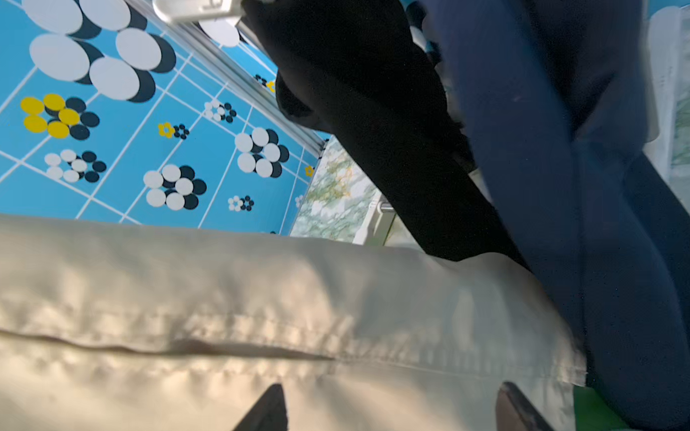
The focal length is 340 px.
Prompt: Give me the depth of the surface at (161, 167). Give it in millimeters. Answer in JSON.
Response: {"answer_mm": 775}

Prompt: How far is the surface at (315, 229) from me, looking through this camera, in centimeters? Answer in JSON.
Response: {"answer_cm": 76.3}

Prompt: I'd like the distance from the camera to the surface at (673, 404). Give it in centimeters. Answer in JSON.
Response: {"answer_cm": 20.4}

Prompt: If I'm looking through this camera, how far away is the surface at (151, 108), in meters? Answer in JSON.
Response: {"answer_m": 0.768}

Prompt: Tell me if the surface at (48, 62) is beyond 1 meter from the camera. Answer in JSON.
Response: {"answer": false}

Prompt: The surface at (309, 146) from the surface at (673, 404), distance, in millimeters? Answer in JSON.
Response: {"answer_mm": 916}

